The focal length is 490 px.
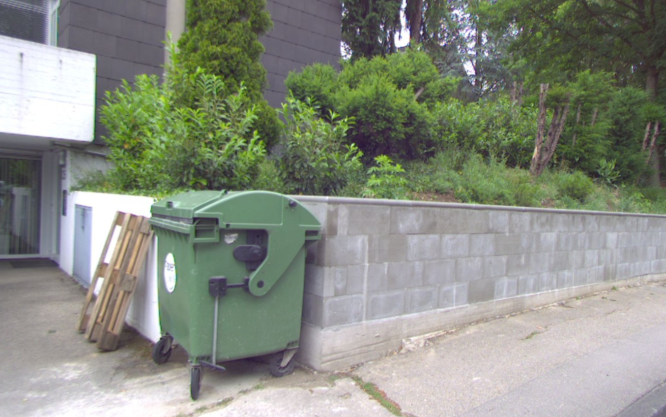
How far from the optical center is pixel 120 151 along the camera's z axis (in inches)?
278

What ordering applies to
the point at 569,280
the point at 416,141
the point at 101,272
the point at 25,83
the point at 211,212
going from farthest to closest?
1. the point at 416,141
2. the point at 25,83
3. the point at 569,280
4. the point at 101,272
5. the point at 211,212

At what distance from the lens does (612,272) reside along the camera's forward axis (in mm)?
7491

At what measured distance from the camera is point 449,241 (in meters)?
5.01

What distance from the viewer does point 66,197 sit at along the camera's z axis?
839 centimetres

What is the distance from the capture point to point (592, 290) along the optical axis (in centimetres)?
704

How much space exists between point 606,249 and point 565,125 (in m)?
6.44

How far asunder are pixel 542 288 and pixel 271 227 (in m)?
4.11

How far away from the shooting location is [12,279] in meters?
7.56

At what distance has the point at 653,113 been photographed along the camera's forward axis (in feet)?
47.8

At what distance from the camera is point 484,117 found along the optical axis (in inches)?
443

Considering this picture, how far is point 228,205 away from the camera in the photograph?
11.3ft

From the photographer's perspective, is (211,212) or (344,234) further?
(344,234)

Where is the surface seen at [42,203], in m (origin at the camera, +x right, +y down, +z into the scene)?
(-5.75, -0.09, 10.07)

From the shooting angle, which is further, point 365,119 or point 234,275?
point 365,119

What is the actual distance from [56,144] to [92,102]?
868mm

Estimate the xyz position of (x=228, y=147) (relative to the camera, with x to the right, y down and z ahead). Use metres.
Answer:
(-1.04, -0.59, 4.98)

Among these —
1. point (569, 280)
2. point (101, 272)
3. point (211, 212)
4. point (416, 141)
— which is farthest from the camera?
point (416, 141)

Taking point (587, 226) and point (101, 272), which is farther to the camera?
point (587, 226)

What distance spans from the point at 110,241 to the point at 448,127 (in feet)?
25.2

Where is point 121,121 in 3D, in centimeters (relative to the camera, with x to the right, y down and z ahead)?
(-306, -122, 732)

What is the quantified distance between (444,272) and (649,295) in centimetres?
420

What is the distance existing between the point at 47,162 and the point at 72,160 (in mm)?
2280
